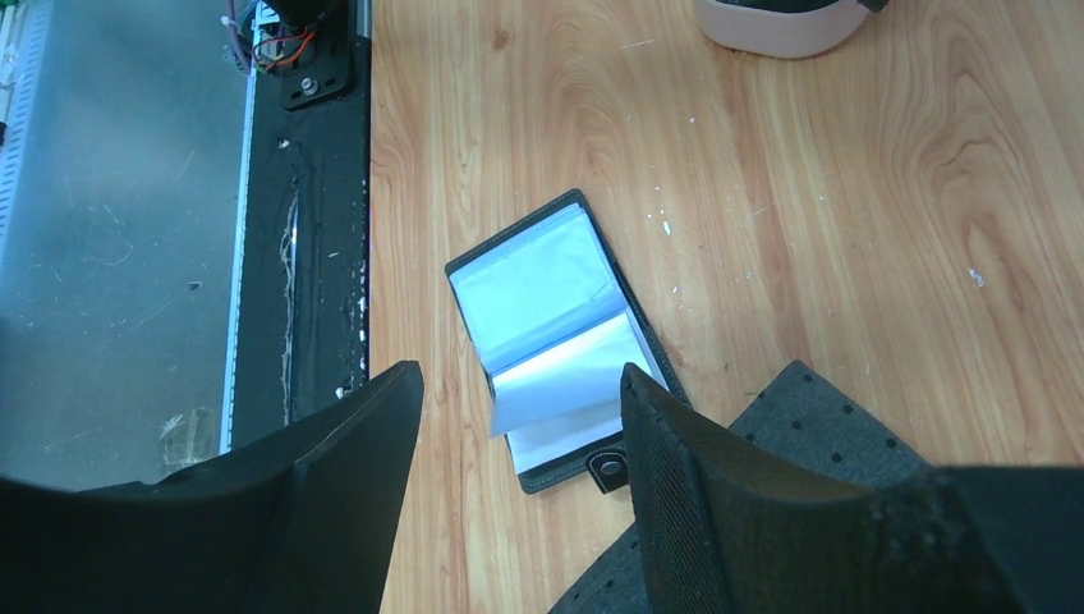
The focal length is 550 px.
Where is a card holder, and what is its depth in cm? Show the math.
Pixel: (556, 320)
Opposite edges: (491, 394), (644, 313)
Size in the image = √((644 − 491)² + (394 − 313)²) = 173 px
Physical size ≈ 10.2 cm
Depth = focal length × physical size / size in the image = 550 × 10.2 / 173 = 32.4 cm
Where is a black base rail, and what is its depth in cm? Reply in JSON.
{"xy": [307, 192], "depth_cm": 43.7}
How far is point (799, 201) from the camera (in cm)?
30.2
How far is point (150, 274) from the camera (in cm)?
48.3
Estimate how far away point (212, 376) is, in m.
0.425
